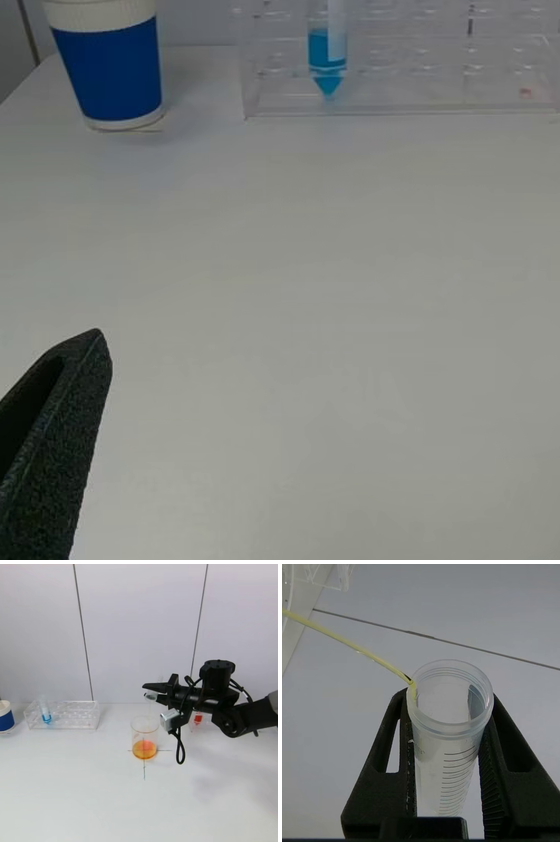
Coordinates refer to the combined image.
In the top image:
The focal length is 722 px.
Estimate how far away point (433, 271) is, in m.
0.378
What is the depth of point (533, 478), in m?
0.273
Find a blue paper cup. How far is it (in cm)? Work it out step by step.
Pixel: (111, 48)
Edges: (60, 54), (158, 47)
Span in pixels = √((158 - 60)² + (54 - 47)²) = 98 px
Physical span ≈ 6.6 cm
Distance from the camera = focal length × physical span / span in pixels = 722 × 6.6 / 98 = 48.6 cm
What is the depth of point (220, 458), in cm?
28.5
